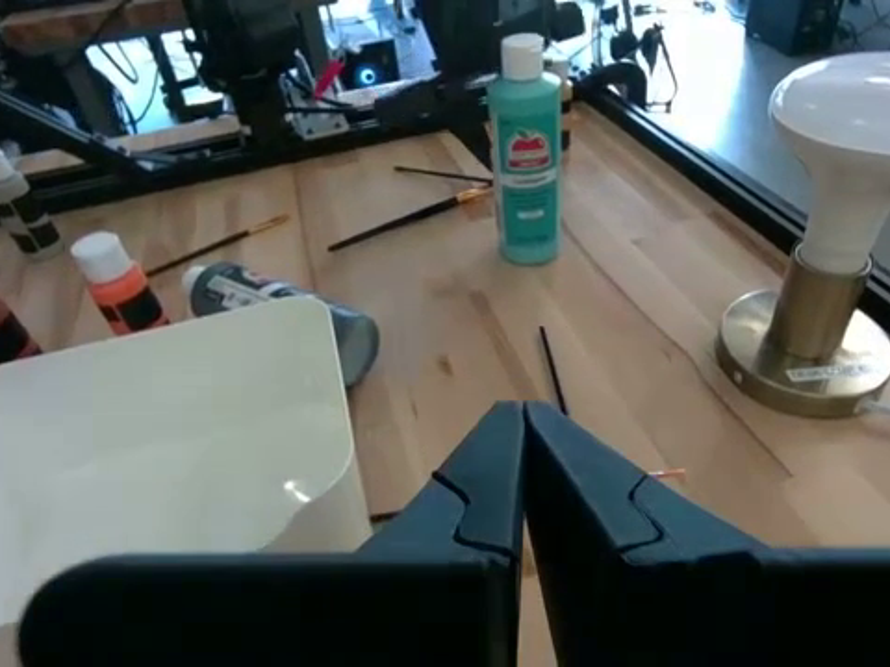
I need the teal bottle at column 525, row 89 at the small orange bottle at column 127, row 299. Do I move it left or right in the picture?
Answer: left
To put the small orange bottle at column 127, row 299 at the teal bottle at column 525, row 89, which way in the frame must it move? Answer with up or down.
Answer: up
